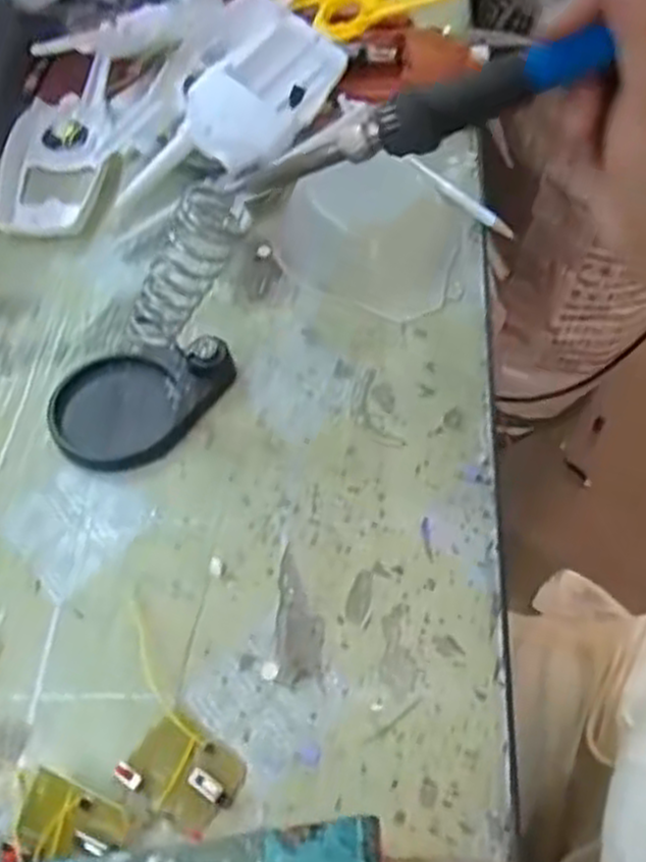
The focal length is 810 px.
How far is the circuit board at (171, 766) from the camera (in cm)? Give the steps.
Edges: (147, 731), (228, 808)
True size ≈ 4.5 cm
Size in pixels = √((228 - 147)² + (808 - 731)²) = 112 px
Depth = focal length · true size / size in pixels = 810 · 4.5 / 112 = 32.5 cm
